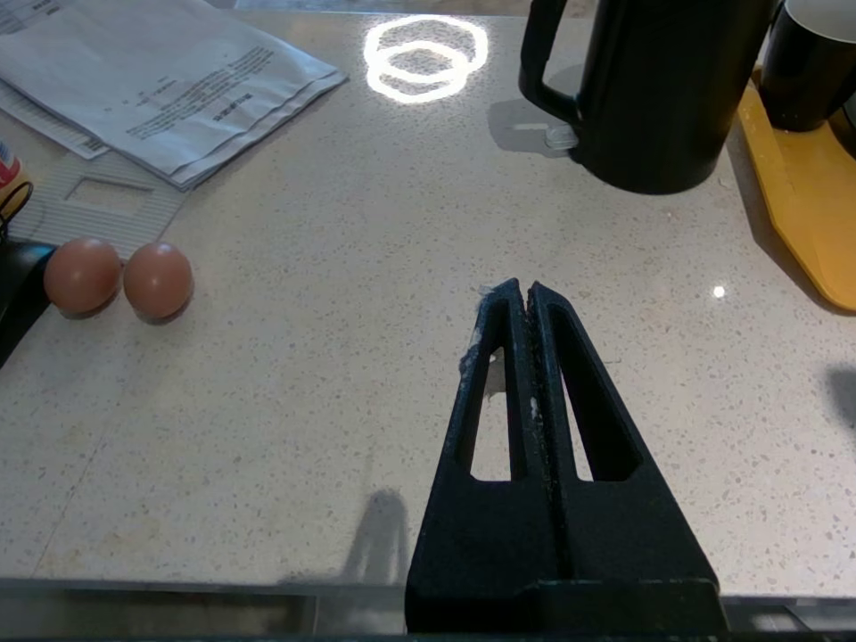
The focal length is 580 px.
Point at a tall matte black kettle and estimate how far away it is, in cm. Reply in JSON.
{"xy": [673, 47], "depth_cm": 40.6}
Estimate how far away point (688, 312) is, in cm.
44.0
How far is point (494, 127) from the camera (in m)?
0.551
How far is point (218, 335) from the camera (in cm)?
42.3
